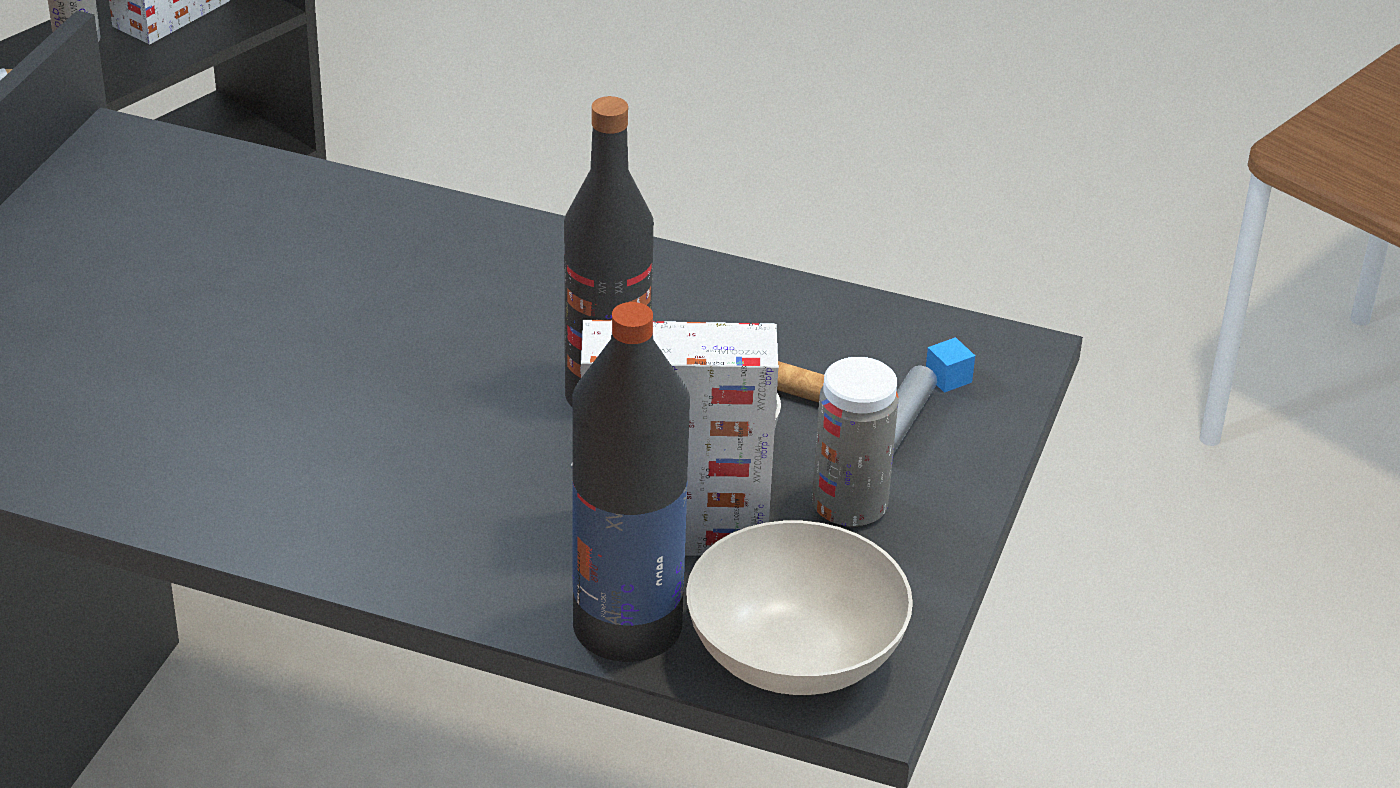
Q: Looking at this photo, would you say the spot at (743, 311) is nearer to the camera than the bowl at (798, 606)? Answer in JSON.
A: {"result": false}
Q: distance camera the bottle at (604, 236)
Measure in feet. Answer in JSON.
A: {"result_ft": 7.1}
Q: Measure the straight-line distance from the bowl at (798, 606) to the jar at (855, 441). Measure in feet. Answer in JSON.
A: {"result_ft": 0.5}
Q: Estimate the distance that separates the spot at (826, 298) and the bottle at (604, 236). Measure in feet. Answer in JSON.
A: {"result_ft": 1.1}
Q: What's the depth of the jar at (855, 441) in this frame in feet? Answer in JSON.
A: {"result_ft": 6.9}
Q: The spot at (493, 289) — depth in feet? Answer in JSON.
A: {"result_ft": 7.9}
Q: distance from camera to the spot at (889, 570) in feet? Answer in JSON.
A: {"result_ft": 6.8}
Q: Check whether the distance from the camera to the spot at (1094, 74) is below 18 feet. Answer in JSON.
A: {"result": true}
